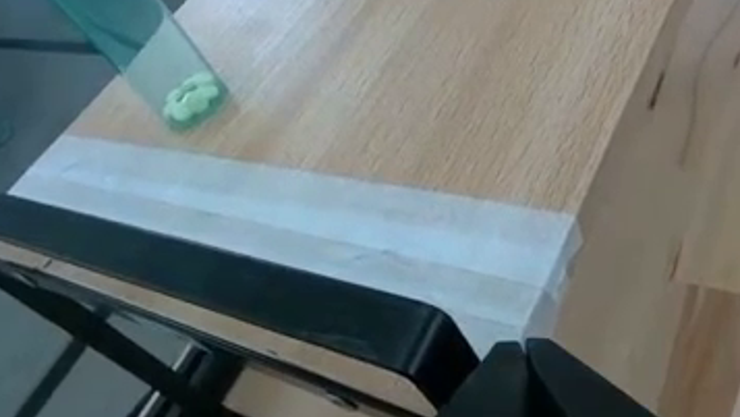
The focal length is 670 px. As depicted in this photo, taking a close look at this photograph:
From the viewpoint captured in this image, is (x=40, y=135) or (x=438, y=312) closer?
(x=438, y=312)

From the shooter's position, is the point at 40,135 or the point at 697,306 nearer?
the point at 697,306

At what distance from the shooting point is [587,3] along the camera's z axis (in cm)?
17.7

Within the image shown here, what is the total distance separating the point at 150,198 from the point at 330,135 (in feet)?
0.20

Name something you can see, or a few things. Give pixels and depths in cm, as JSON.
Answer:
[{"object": "green bottle", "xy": [119, 9], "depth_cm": 19.8}]

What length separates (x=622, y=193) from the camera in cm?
31.4

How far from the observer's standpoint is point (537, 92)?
0.16 meters

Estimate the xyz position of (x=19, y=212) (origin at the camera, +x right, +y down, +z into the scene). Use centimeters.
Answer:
(-8.5, 0.1, 17.7)

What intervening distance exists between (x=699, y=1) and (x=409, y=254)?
1.038ft

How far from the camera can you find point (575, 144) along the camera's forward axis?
0.15m

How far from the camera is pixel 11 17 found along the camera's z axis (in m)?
3.39

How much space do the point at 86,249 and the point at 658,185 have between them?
0.822 ft

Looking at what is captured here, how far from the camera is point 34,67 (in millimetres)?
2973

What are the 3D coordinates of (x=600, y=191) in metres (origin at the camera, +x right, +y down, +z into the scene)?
(0.050, -0.004, 0.142)

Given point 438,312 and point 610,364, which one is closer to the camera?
point 438,312

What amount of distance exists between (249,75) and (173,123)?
29 millimetres

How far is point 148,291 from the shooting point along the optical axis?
14.7cm

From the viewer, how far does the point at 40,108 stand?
271.8cm
